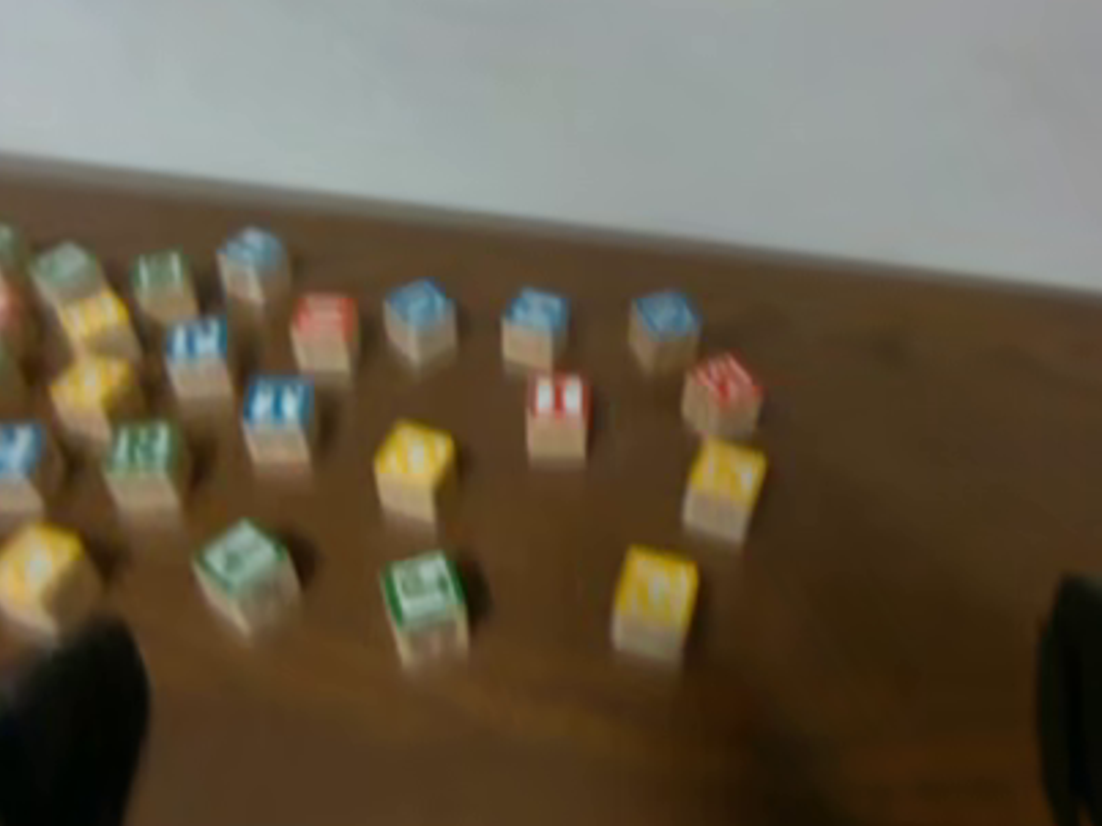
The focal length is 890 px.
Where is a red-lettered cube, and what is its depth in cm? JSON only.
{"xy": [726, 395], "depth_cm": 45.0}
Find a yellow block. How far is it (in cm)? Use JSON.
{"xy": [660, 575], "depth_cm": 37.2}
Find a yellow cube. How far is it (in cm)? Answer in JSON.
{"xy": [417, 458], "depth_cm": 41.8}
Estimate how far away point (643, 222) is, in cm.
59.9
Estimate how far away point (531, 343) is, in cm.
49.4
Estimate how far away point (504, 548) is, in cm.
41.8
